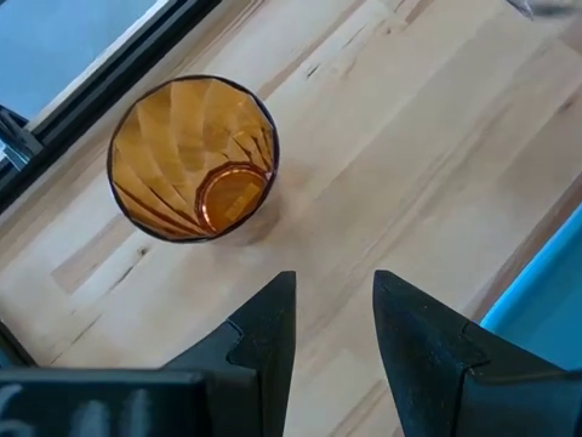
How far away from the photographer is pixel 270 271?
0.988 feet

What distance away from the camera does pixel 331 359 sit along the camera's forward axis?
0.284 metres

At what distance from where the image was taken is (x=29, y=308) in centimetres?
31.4

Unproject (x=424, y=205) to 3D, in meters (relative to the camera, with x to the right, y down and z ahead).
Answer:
(0.103, -0.010, 0.299)

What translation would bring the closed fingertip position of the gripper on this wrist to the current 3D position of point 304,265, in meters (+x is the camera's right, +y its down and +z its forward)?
(-0.003, 0.016, 0.190)

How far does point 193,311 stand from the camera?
0.988ft

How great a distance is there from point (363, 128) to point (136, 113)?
17.5 cm

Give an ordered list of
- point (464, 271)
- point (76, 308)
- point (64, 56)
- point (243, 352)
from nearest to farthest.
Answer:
point (243, 352), point (464, 271), point (76, 308), point (64, 56)

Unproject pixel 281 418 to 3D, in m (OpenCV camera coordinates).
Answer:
(-0.002, 0.042, 0.082)

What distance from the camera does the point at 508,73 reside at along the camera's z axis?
12.31 inches

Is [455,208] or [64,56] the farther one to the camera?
[64,56]

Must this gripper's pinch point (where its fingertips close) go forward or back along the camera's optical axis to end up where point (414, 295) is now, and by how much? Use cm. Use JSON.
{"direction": "back", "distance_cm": 2.2}

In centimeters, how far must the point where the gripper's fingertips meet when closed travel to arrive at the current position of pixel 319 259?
19.1

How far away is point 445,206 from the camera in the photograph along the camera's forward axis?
0.297 meters

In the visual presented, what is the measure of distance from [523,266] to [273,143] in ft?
0.693

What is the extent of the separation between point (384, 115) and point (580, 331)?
213 mm

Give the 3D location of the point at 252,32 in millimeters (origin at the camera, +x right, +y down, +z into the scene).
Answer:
(-33, -162, 342)

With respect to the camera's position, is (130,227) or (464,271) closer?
(464,271)

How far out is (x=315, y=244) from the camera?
30.2cm

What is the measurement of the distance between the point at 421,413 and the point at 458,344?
18mm

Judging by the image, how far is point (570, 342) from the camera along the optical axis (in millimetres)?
268

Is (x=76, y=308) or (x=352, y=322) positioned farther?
(x=76, y=308)

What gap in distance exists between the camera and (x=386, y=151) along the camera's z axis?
310mm

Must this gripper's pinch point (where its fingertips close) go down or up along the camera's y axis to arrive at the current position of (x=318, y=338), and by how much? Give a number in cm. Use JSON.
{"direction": "down", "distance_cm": 6.8}

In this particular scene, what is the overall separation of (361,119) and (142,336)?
24.2cm

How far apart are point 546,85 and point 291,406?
31.8 centimetres

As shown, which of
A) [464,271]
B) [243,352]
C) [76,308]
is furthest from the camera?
[76,308]
